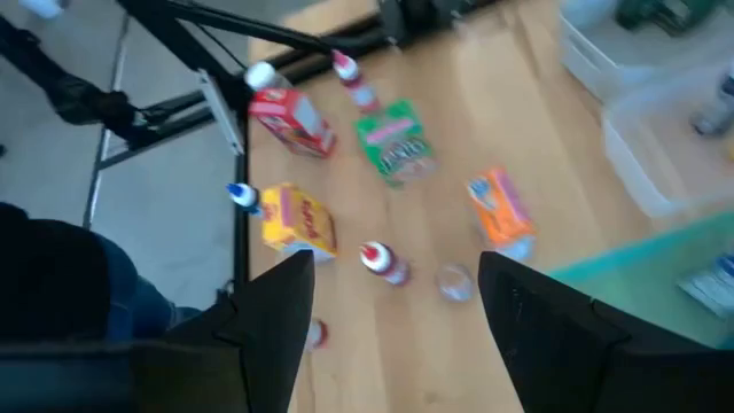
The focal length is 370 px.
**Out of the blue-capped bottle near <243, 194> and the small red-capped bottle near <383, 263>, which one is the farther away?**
The blue-capped bottle

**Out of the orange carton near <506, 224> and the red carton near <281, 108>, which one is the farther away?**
The red carton

